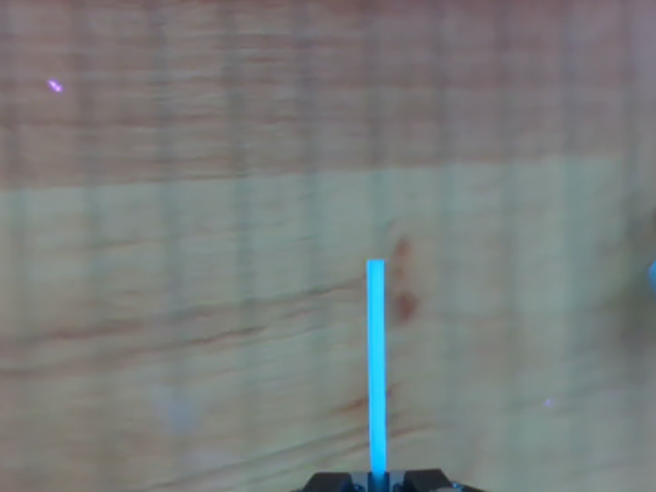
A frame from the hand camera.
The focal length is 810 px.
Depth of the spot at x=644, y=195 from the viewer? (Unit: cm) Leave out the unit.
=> 50.2
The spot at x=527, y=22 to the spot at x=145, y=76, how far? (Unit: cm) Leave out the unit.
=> 22.7
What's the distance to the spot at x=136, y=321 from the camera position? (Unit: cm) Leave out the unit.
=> 47.0
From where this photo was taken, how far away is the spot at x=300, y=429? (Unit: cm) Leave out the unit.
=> 48.1
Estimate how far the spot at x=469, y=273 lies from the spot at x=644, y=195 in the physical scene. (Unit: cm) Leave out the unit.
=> 12.3
